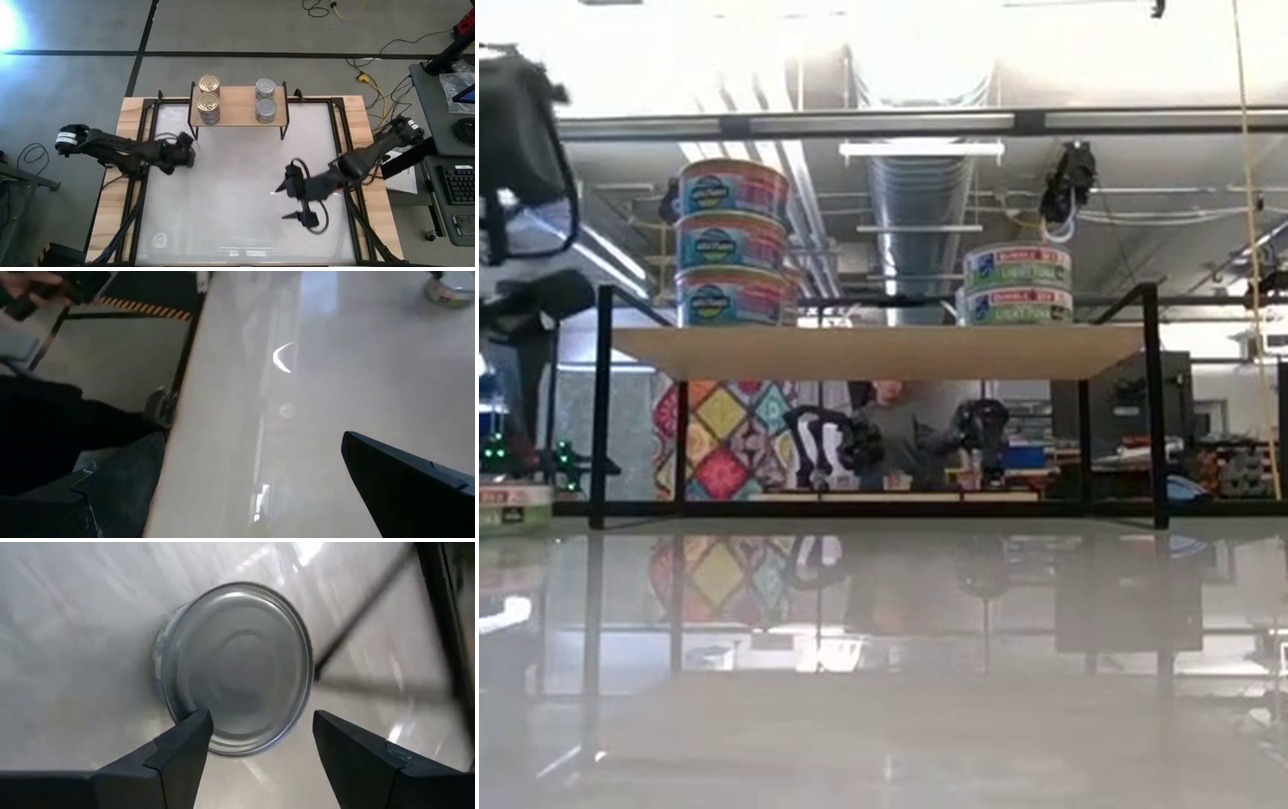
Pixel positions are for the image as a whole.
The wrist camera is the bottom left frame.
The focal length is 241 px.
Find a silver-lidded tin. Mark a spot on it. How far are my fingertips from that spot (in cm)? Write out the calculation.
Where the fingertips would meet: pixel (262, 720), depth: about 11.0 cm
Silver-lidded tin: pixel (237, 679), depth: about 11.1 cm
Ahead = object depth - fingertip depth = 11.1 - 11.0 = 0.1 cm
Right of the fingertips: about -1.1 cm
Down from the fingertips: about -1.8 cm
Total distance = sqrt(ahead^2 + right^2 + down^2) = sqrt(0.1^2 + (-1.1)^2 + (-1.8)^2) = 2.1 cm
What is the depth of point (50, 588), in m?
0.108
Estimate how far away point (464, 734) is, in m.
0.331
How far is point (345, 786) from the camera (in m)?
0.080
